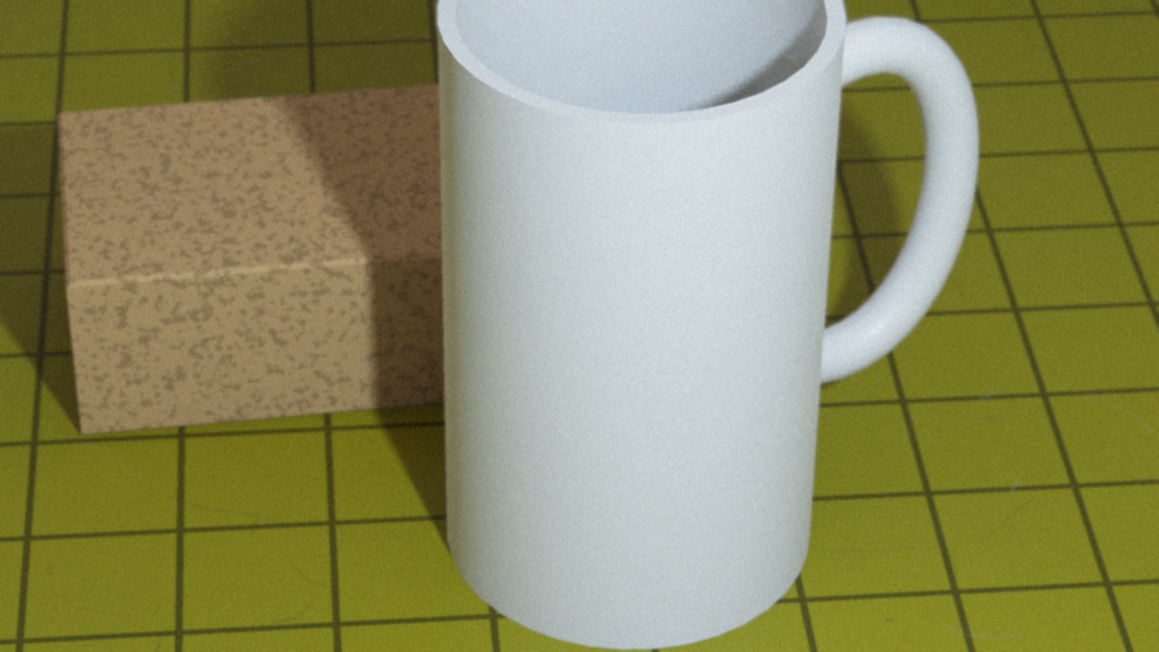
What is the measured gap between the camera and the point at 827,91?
52.4cm

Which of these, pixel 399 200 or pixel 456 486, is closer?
pixel 456 486

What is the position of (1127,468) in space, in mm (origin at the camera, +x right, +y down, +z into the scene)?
(105, 27, 615)

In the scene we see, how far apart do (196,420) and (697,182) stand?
148mm

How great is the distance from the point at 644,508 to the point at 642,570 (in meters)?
0.01

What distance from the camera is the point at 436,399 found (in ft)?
2.06

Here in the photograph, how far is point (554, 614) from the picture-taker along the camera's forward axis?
57.1 cm

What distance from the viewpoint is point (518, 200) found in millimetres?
522

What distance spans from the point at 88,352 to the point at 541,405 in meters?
0.11

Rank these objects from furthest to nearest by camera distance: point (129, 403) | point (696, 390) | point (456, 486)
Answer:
point (129, 403) > point (456, 486) > point (696, 390)

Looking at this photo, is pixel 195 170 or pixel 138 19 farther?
pixel 138 19

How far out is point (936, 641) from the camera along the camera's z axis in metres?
0.57

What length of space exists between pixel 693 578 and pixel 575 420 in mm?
41

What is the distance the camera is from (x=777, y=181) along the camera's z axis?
0.52 metres

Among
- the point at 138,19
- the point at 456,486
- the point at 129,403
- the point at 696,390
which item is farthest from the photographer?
the point at 138,19

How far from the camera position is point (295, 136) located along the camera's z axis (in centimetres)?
63.8

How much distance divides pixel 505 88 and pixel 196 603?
0.12 m

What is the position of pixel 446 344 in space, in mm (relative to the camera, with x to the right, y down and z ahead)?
(-23, 3, 565)

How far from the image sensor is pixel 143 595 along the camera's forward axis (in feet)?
1.91

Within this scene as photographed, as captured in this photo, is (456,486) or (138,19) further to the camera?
(138,19)

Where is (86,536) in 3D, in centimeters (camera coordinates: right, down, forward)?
(-9.2, 3.9, 59.5)

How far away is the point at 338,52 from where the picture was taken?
2.399 ft

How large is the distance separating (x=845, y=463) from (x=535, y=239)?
115mm
